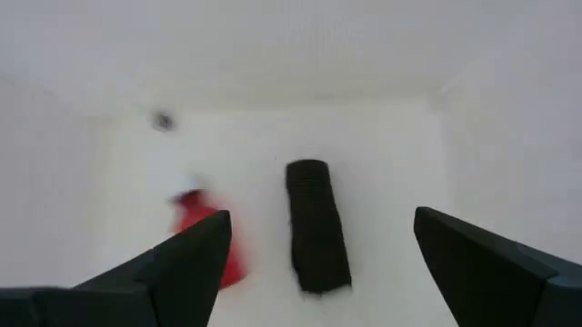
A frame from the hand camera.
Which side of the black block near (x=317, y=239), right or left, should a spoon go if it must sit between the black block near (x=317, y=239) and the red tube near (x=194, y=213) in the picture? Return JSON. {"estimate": "left"}
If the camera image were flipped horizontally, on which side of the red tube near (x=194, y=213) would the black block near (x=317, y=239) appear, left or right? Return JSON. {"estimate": "left"}
